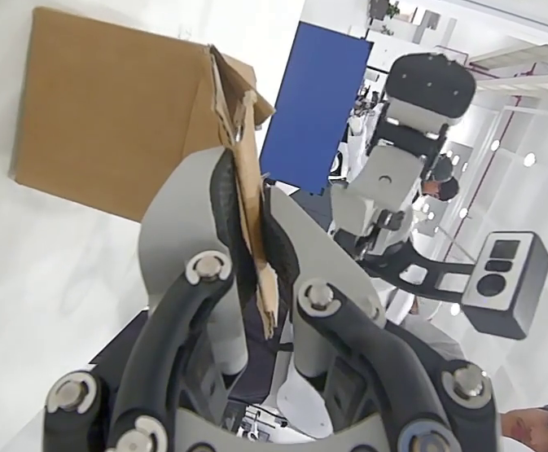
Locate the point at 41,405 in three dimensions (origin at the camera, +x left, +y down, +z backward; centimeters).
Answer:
(17.1, 13.2, -29.1)

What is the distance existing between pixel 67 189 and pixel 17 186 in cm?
3.5

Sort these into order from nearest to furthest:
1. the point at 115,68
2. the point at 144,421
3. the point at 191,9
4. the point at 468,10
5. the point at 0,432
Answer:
the point at 144,421 → the point at 115,68 → the point at 0,432 → the point at 191,9 → the point at 468,10

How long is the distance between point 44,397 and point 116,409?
11.08 inches

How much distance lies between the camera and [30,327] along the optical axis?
0.805 feet

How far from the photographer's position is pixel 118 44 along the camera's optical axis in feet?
0.504

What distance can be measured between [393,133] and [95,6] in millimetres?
204

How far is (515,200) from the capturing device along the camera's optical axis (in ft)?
20.790

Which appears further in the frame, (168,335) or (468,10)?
(468,10)

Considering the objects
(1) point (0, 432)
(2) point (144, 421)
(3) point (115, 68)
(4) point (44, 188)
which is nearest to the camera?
(2) point (144, 421)

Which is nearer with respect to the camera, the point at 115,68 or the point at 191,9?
the point at 115,68

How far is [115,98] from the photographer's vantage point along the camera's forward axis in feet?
0.519

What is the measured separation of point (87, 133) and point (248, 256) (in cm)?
10.0

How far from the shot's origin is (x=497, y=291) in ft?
0.774

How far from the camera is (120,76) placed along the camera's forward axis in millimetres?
156

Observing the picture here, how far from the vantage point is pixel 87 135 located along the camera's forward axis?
166 millimetres

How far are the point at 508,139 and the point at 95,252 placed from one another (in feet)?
25.993

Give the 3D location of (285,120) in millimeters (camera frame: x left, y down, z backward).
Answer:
(-45, -407, -1487)

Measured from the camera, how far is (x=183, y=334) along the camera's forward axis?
0.261ft

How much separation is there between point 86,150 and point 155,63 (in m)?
0.049

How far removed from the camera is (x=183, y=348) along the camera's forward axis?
7.9 cm

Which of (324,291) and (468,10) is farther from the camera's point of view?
(468,10)

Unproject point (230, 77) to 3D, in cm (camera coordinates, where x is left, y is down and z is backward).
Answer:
(1.5, -5.3, -13.6)
